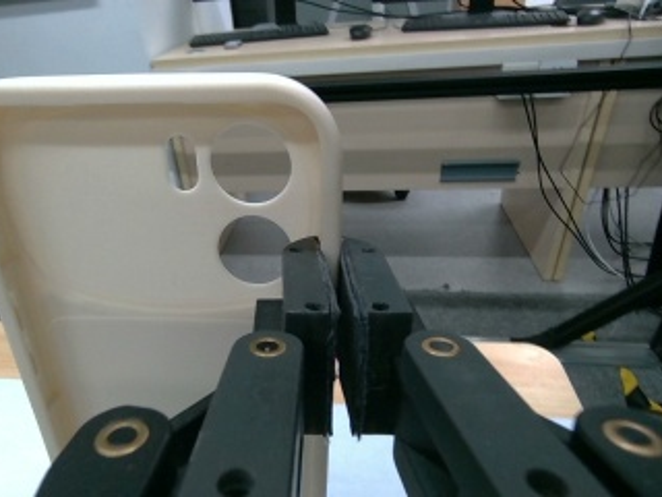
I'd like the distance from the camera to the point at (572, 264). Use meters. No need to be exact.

I'd estimate 1.5 meters.

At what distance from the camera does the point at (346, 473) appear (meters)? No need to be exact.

I'd estimate 0.3 meters.

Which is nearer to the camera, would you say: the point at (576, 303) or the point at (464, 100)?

The nearer one is the point at (464, 100).

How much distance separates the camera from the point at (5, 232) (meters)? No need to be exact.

The camera is 0.1 meters from the point at (5, 232).

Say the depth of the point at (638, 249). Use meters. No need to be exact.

Somewhere near 1.5 meters.

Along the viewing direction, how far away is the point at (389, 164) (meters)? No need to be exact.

About 1.3 meters.

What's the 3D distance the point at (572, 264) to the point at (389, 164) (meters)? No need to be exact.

Looks like 0.7 meters.

